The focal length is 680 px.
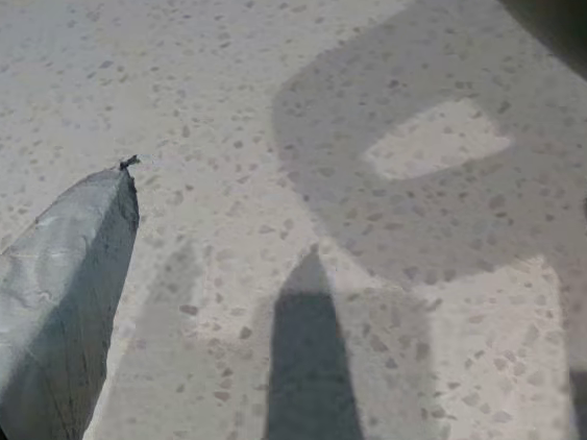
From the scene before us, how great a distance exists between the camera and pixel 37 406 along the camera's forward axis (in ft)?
0.31

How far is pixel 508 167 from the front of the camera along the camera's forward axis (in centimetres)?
19.3

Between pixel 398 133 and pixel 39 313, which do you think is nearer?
pixel 39 313

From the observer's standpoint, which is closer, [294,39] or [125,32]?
[294,39]

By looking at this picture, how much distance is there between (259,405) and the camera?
0.583 ft

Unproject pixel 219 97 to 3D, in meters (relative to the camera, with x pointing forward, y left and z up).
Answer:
(0.235, 0.025, 0.042)

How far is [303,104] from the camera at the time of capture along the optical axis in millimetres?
224

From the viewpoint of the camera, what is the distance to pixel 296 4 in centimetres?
24.8

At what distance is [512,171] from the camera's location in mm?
192

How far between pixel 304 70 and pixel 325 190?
0.164 ft

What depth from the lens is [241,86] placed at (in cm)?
23.6

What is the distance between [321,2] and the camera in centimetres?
24.6

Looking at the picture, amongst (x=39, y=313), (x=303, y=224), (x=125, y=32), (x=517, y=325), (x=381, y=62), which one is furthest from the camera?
(x=125, y=32)

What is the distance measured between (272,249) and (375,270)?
1.25 inches

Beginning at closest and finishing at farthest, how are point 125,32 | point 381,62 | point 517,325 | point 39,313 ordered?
point 39,313 → point 517,325 → point 381,62 → point 125,32

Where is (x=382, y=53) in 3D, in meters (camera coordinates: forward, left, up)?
(0.227, -0.030, 0.056)

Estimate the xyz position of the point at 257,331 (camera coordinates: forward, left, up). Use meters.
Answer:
(0.188, 0.010, -0.031)

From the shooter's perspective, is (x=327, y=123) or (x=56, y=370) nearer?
(x=56, y=370)

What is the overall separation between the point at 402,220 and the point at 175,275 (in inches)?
2.72

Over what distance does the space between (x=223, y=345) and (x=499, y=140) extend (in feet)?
0.33

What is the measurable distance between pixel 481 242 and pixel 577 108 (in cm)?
5.3

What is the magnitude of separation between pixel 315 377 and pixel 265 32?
0.13 m

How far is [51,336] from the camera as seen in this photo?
9.9 cm
